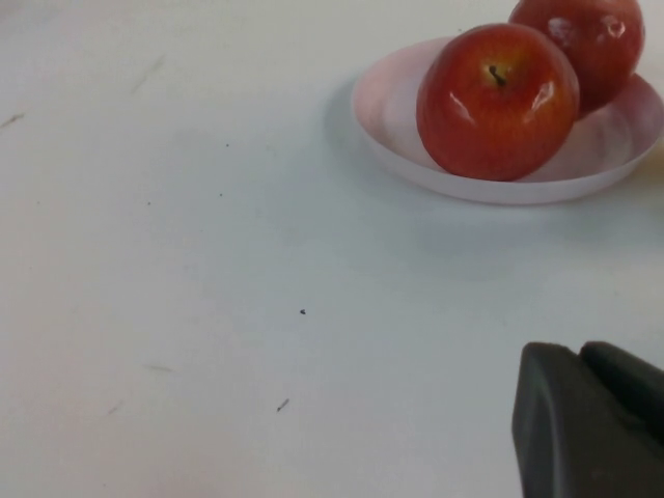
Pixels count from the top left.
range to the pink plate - 36.9 cm
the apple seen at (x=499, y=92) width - 7.9 cm
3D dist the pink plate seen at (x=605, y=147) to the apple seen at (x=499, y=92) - 10.4 cm
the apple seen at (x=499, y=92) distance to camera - 30.4 cm
